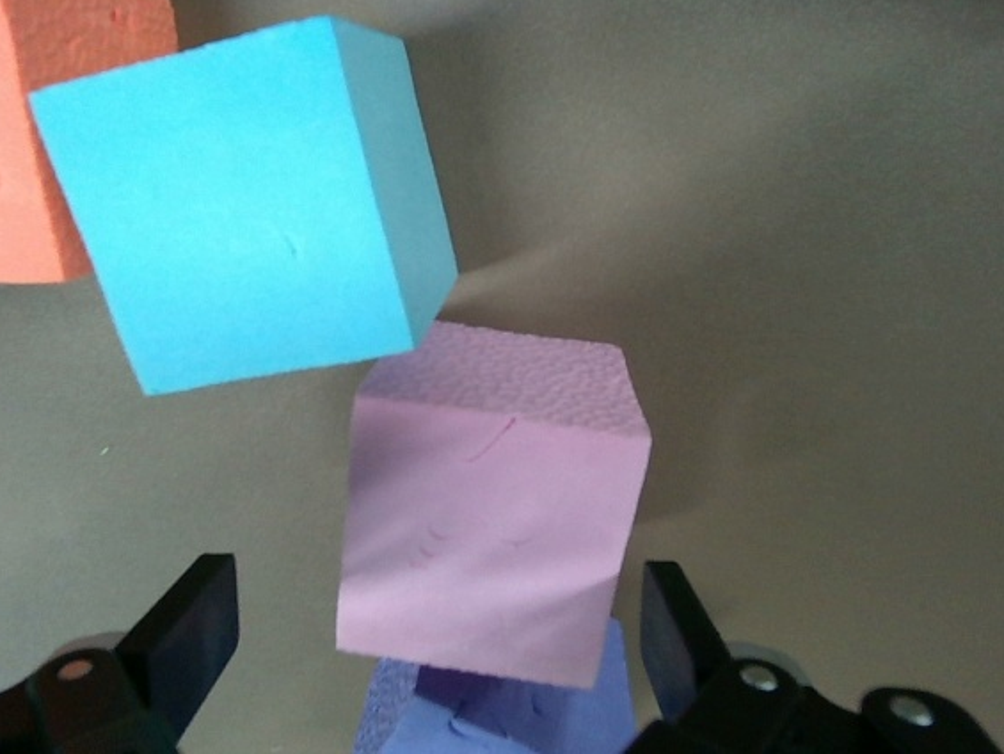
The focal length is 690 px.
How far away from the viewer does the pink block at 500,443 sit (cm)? ~13.9 cm
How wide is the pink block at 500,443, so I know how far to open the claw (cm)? ~5.8 cm
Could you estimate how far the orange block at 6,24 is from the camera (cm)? ~12.1 cm
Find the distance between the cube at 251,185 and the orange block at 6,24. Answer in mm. ~51 mm
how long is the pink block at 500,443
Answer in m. ~0.082 m
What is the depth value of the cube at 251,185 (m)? ~0.125 m
